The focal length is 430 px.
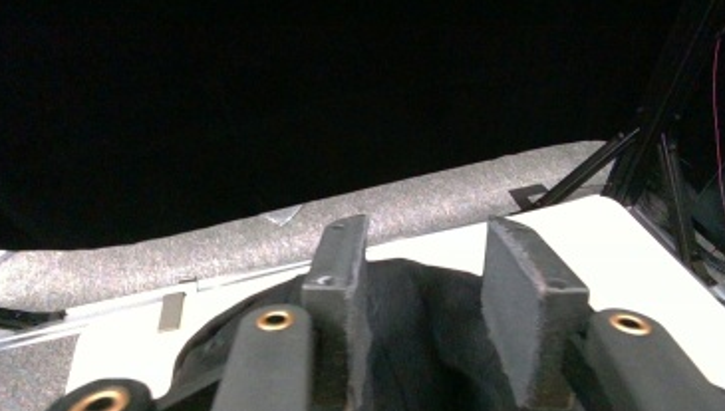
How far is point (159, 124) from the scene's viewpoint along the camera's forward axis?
3.165 feet

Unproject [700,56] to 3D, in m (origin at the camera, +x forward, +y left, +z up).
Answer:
(1.019, -0.824, 0.364)

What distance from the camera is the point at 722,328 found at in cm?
37.9

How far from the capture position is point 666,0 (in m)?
1.01

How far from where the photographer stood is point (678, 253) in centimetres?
117.4

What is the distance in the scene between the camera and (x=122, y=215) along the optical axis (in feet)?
3.65

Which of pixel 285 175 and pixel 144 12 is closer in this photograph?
pixel 144 12

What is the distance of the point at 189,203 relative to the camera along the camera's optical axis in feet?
3.72

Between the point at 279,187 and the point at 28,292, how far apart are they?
75.7 centimetres

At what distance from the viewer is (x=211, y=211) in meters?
1.17

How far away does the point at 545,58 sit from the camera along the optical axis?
106.4 centimetres

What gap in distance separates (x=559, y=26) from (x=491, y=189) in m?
0.52

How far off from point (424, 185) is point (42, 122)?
39.08 inches

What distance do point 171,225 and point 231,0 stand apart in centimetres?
61.1

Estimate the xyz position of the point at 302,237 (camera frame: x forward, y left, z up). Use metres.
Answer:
(1.296, 0.176, -0.095)

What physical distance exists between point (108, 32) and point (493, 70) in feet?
2.72

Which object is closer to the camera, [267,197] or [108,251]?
[267,197]

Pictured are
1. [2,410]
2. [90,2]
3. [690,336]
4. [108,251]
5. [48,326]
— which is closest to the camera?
[690,336]

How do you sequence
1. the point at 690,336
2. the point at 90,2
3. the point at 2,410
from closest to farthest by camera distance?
the point at 690,336 < the point at 90,2 < the point at 2,410

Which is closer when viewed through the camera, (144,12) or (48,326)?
(144,12)

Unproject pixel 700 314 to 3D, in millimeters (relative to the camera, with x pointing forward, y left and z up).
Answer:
(391, -322, -104)

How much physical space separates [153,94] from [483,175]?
0.98 m

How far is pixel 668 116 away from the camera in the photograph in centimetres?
112.3
